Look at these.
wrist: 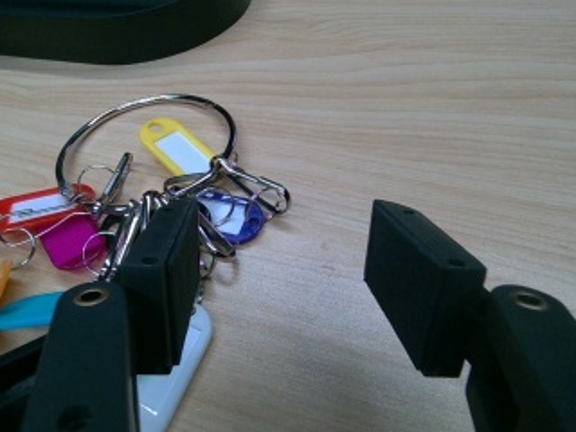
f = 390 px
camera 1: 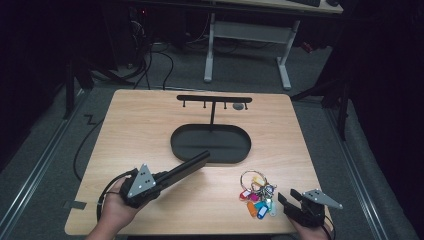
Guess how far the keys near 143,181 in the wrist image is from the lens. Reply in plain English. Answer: Depth: 0.17 m.
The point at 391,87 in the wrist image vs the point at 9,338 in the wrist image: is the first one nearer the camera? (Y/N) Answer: N
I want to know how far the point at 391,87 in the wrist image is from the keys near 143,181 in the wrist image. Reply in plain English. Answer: That's roughly 0.13 m.
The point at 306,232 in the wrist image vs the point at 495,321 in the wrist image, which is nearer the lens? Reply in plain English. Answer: The point at 495,321 in the wrist image is in front.
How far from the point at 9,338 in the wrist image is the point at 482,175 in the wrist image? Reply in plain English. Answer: Around 0.19 m.
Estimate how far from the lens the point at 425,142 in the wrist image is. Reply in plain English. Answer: Its depth is about 0.18 m.
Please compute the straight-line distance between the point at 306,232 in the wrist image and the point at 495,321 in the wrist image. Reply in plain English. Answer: Close to 0.09 m.
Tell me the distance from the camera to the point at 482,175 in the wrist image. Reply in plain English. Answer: It's about 0.17 m away.
